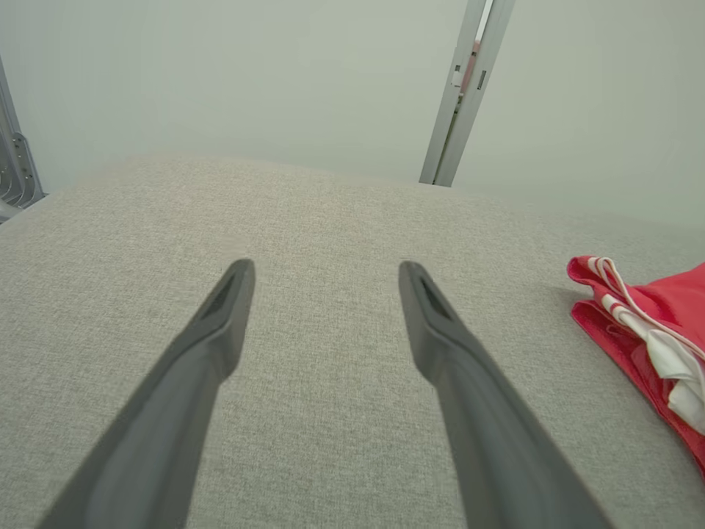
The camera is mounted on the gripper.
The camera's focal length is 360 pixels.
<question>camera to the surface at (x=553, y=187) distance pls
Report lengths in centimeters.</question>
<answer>84.4 cm.</answer>
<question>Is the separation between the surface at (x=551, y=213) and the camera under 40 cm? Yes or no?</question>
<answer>No.</answer>
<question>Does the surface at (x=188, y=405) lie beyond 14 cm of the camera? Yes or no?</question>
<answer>No.</answer>
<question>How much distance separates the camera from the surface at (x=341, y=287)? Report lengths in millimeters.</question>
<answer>289 mm.</answer>
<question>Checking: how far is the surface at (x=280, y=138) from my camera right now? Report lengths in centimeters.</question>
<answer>78.3 cm.</answer>
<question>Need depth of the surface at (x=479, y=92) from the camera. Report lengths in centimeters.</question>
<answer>73.1 cm.</answer>
